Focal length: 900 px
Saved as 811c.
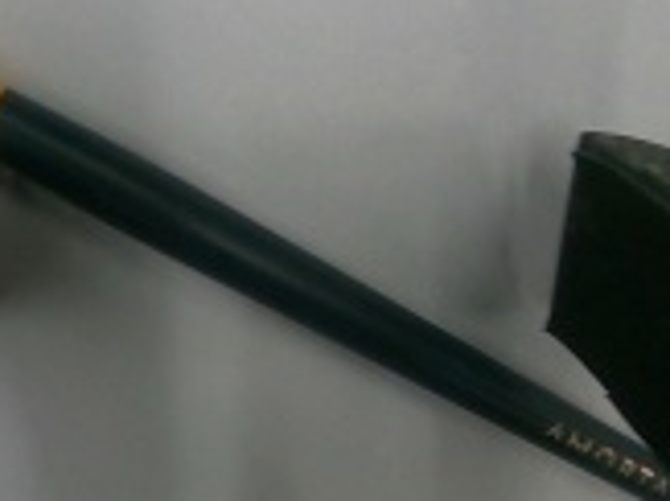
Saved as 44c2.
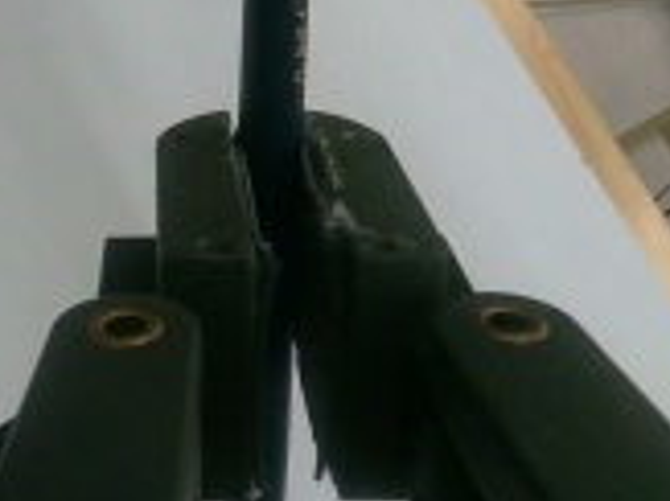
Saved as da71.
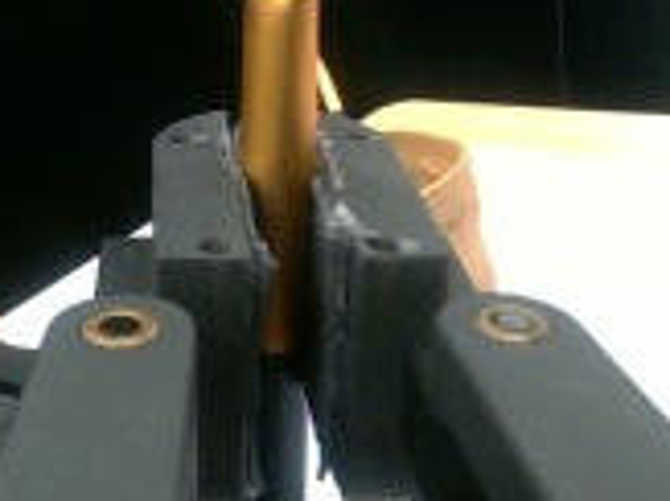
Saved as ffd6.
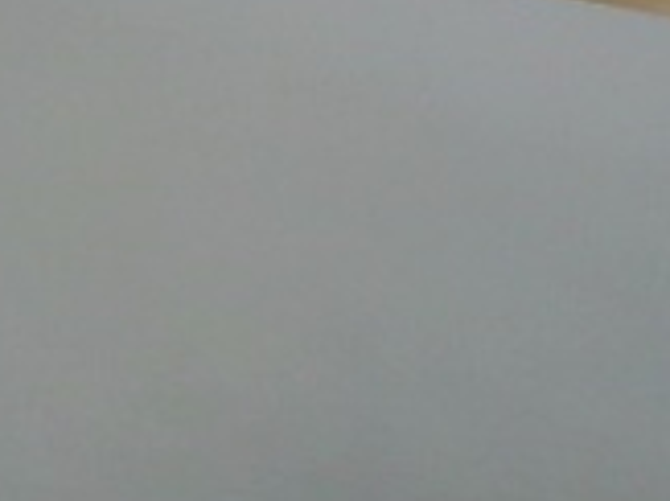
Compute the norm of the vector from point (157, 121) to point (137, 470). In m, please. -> Approximately 0.146 metres.
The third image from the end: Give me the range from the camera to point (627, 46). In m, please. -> Maybe 2.795 metres.
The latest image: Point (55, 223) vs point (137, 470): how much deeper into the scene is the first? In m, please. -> 0.063 metres.
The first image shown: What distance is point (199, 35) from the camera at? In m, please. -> 0.099 metres, roughly.
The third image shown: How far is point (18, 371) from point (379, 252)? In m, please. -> Roughly 0.080 metres.
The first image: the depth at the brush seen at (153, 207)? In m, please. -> Depth: 0.099 metres.
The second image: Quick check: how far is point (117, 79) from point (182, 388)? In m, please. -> 0.190 metres or so.
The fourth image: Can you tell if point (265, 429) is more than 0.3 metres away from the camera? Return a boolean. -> false
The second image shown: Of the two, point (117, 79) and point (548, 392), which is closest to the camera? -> Should be point (548, 392).
